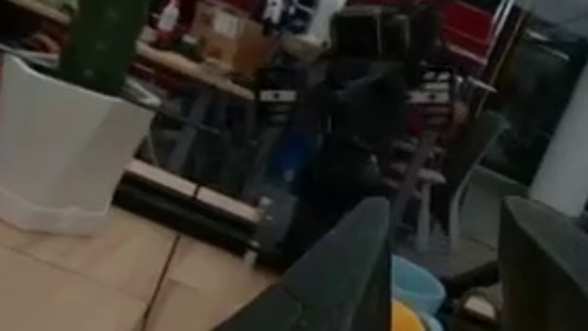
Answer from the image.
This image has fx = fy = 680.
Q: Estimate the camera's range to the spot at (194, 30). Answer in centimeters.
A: 313.6
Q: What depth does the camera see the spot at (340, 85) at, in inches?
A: 23.3
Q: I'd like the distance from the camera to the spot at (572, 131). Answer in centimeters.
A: 496.8
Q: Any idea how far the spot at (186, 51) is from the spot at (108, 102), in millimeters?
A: 2604
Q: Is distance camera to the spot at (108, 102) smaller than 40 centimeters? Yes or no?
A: No.
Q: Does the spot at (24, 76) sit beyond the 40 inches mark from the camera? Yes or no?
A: No.
